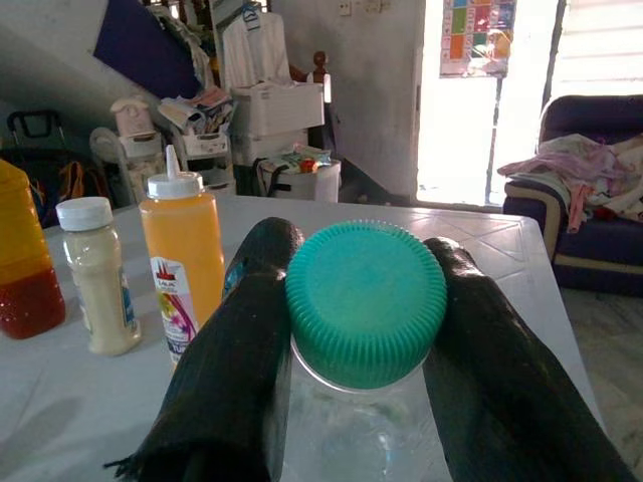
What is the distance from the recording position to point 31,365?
0.372m

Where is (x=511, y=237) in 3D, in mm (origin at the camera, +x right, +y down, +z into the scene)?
(293, 4, 622)

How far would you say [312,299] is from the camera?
72 mm

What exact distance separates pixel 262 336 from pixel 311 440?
0.242 metres

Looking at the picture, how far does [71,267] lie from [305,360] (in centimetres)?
33.6

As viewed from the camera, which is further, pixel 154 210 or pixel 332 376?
pixel 154 210

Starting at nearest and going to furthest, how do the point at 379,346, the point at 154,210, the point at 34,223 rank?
the point at 379,346 → the point at 154,210 → the point at 34,223

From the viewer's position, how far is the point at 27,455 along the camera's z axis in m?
0.282

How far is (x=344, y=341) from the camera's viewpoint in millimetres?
69

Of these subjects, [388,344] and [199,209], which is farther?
[199,209]

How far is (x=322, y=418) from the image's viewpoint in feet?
0.933

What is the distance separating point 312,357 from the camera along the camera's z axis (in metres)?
0.073

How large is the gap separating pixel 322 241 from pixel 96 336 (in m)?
0.356

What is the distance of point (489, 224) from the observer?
68.1cm

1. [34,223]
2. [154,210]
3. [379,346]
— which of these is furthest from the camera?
[34,223]

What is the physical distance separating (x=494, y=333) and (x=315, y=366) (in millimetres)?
32

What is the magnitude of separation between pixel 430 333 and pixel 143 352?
1.222 ft

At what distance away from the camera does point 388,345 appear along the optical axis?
0.223ft

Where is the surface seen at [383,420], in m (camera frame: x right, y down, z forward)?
(0.043, 0.129, 0.282)

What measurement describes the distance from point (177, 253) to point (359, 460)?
18.3cm

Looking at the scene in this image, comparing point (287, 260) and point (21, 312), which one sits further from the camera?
point (21, 312)

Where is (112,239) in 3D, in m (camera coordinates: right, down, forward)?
(-0.181, 0.004, 0.353)

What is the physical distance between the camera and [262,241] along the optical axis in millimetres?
84
